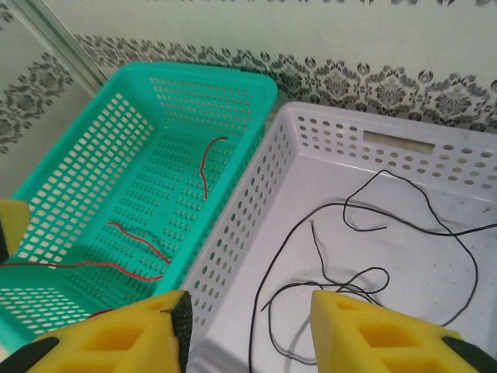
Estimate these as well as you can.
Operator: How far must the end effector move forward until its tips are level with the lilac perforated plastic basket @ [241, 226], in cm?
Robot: 21.0 centimeters
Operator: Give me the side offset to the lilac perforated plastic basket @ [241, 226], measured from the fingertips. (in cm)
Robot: left: 0.8 centimeters
